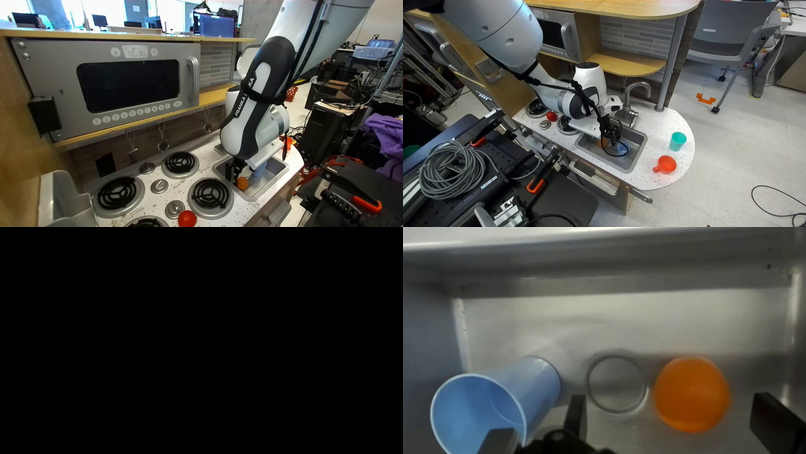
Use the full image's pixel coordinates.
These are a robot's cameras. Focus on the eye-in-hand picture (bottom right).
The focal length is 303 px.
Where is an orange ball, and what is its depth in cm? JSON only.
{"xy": [691, 394], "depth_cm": 14.8}
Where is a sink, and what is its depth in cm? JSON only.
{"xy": [618, 315], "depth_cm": 18.4}
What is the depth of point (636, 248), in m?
0.133
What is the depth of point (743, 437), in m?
0.188
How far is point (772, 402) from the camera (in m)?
0.143
